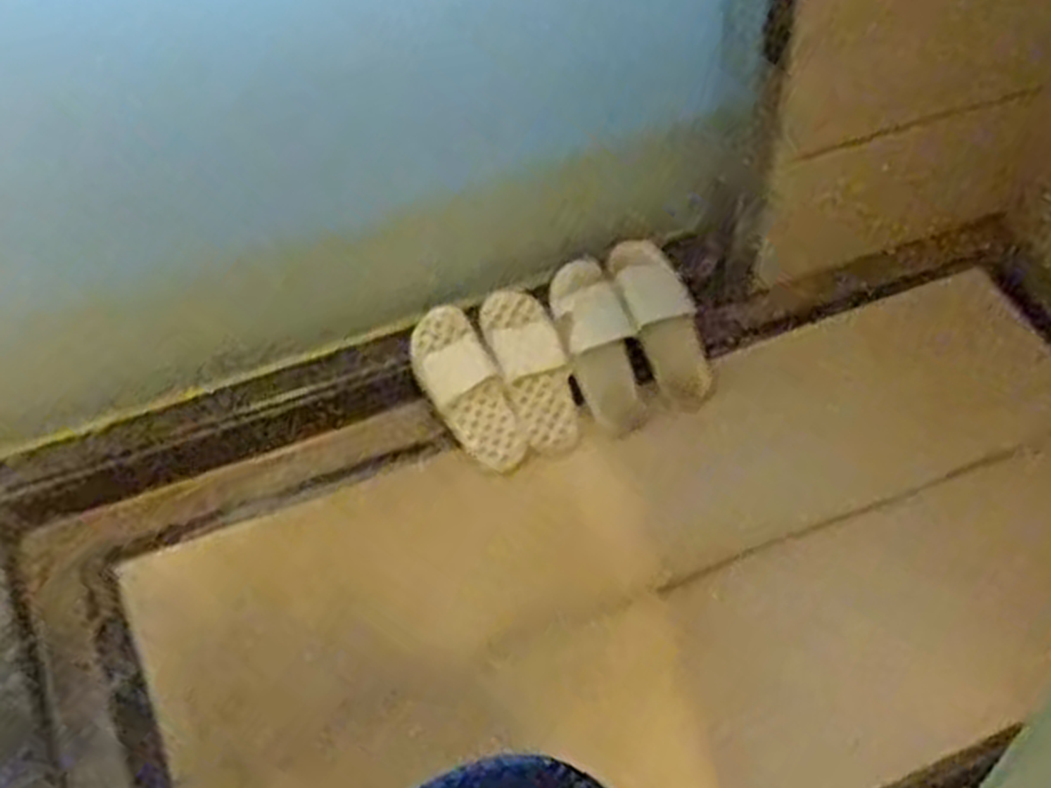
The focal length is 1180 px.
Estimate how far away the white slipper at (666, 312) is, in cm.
181.4
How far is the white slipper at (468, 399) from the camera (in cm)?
174.7
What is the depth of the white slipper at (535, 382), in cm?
177.0
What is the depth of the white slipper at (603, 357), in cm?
177.7
